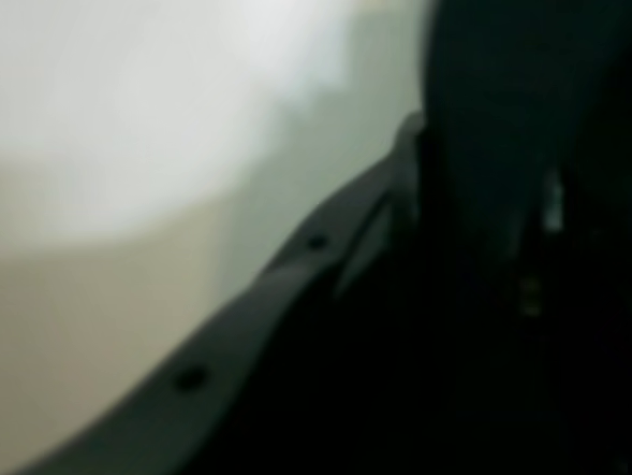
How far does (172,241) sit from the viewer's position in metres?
0.162

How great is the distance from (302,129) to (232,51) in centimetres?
2.6

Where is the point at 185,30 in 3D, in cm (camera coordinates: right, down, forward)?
(-3.0, -5.0, 14.8)

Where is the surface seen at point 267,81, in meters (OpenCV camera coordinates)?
(-0.010, -0.036, 0.139)

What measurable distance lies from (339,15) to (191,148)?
51mm

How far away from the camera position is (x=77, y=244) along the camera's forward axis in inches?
7.04

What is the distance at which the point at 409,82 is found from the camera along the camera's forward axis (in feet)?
0.393

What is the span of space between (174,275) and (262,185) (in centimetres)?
3.6

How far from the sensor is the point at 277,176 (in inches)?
5.58

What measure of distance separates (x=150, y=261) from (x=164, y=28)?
59 mm

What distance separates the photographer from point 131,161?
6.44 inches

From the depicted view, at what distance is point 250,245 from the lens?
0.149 meters

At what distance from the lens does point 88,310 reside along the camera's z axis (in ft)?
0.597

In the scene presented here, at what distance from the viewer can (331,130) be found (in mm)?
133

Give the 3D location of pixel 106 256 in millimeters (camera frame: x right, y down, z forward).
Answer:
(-53, 4, 174)

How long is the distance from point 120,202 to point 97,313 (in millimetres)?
33

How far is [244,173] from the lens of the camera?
146 mm
